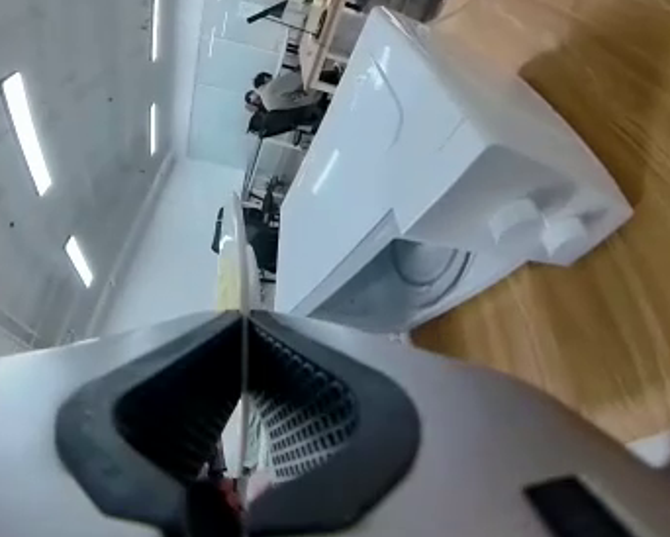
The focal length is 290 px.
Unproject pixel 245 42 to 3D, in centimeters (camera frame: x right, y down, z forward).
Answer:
(-132.5, -370.8, 377.7)

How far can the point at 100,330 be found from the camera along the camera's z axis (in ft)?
12.846

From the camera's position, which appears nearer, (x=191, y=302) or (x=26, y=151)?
(x=26, y=151)

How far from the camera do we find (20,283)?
252.8 cm

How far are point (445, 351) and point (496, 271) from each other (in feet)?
0.572

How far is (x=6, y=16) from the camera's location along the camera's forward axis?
2.835ft

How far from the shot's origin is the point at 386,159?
0.832 feet

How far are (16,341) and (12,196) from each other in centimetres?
187.1

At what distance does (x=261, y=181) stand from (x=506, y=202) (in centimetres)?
551.4

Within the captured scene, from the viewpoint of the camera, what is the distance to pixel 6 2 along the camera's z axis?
0.779 meters

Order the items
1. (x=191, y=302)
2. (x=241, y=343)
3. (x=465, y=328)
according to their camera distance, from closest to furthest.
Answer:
(x=241, y=343) → (x=465, y=328) → (x=191, y=302)

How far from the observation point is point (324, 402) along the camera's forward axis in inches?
3.21

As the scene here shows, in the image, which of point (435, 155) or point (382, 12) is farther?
point (382, 12)

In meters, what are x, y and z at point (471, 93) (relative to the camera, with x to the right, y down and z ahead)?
(0.105, -0.116, 0.188)

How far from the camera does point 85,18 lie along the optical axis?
5.887 ft

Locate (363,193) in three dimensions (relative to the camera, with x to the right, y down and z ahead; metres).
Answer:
(0.029, -0.072, 0.290)

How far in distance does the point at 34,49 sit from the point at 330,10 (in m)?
3.002

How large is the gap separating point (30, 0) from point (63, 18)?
1.891 feet

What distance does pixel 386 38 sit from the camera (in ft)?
0.852

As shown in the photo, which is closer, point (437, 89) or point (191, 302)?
point (437, 89)

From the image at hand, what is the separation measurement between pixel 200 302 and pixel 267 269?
249.0 cm

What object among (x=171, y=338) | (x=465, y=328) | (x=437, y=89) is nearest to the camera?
(x=171, y=338)

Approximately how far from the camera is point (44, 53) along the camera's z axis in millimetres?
1516
